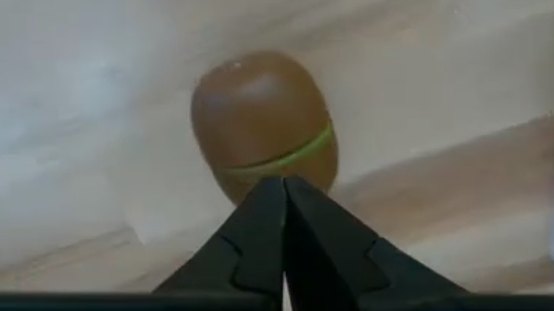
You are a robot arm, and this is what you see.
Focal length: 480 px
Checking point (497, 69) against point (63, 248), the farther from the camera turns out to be point (63, 248).
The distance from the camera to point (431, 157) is 21 cm.
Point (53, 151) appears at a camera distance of 22 cm.
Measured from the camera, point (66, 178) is 22 cm away.
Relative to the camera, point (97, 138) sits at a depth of 21 cm.
